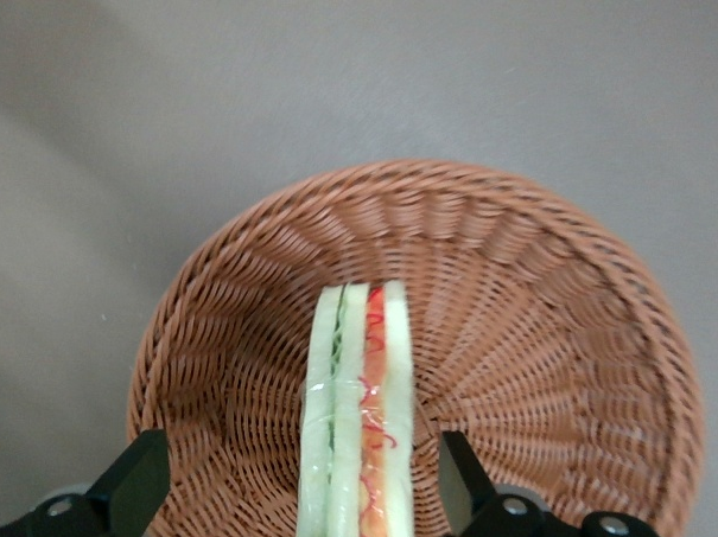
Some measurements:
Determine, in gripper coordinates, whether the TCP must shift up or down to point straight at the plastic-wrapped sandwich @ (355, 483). down
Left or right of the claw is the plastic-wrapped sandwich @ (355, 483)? right
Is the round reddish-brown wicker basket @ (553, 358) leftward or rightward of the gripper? right
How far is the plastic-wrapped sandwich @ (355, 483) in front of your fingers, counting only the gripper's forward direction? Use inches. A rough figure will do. 1 inch
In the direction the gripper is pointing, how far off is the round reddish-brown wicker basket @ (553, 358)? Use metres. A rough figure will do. 0.10 metres
